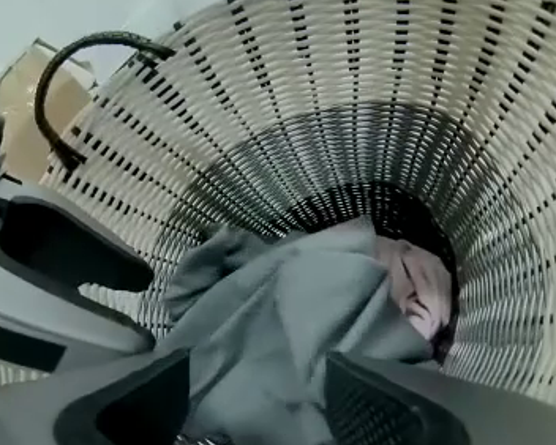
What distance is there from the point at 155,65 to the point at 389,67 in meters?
0.207

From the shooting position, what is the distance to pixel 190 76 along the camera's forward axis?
0.190 m

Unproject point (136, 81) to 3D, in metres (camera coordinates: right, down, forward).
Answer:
(-0.118, -0.124, 0.168)

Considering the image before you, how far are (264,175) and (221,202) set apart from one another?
0.068 metres

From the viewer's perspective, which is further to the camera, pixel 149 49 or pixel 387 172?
pixel 387 172

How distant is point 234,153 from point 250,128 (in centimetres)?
3.7

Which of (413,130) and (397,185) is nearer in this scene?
(413,130)

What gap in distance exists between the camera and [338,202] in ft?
1.222

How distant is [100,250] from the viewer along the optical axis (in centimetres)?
11.5

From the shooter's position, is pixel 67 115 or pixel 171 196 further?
pixel 67 115

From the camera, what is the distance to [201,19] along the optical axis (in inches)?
5.92

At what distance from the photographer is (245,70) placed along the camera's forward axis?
202 millimetres

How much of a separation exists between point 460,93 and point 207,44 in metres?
0.220

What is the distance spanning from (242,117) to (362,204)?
22.3 cm

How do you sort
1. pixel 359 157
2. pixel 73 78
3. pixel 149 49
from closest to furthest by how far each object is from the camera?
pixel 149 49, pixel 359 157, pixel 73 78

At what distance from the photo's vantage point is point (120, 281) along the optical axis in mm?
126

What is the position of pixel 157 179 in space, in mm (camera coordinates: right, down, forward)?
(-132, -49, 240)

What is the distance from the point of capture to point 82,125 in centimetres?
15.8

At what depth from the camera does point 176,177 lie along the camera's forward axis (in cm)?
25.6

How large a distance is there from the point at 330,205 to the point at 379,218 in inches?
3.12

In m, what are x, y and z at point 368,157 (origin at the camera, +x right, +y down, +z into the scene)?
(0.118, -0.085, 0.299)

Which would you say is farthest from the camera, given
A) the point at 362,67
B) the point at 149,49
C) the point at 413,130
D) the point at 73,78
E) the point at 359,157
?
the point at 73,78

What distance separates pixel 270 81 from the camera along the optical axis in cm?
21.7
